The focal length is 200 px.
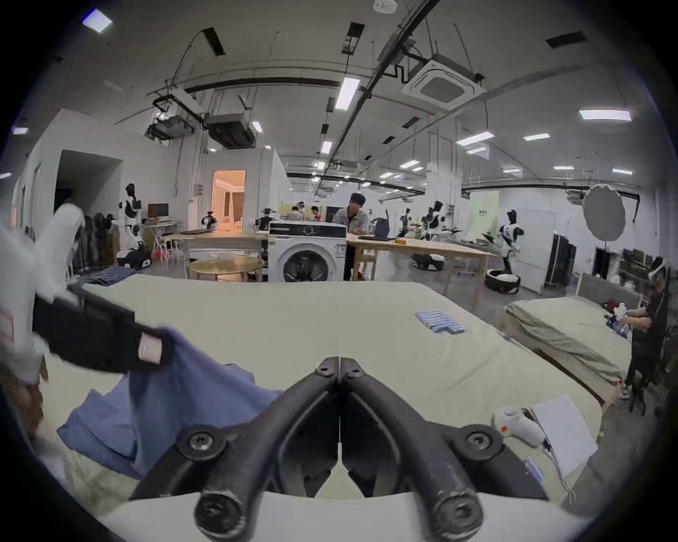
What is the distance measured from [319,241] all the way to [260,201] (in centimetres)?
521.5

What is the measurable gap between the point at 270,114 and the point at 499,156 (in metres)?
9.309

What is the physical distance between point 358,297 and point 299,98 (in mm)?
7535

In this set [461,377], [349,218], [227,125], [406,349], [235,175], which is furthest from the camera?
[235,175]

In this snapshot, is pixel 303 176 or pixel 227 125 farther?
pixel 303 176

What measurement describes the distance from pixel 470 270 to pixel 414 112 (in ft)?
18.935

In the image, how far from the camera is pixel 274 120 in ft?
21.590

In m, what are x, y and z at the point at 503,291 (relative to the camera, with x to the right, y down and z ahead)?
(2.970, 0.377, 2.839)

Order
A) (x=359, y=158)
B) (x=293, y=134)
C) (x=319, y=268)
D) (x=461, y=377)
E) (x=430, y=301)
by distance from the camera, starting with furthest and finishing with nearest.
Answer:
1. (x=359, y=158)
2. (x=293, y=134)
3. (x=319, y=268)
4. (x=430, y=301)
5. (x=461, y=377)

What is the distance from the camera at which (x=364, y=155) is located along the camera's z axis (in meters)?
8.623

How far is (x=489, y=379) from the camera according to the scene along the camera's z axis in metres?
0.362

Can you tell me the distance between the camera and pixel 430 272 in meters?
4.123

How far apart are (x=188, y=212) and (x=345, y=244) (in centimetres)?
563.3

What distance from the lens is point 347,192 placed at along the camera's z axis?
8171mm

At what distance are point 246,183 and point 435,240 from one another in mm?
5593

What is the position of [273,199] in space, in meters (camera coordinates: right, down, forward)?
(-2.232, -2.455, 6.338)

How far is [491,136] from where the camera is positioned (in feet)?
9.830

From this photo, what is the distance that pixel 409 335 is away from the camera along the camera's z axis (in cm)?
57.6

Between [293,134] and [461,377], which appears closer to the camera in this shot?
[461,377]

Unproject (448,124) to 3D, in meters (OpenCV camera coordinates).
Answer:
(3.750, -5.044, 5.008)

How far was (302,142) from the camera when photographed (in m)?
7.937

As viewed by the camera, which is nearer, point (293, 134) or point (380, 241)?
point (380, 241)

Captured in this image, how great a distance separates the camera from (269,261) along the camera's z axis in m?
1.443
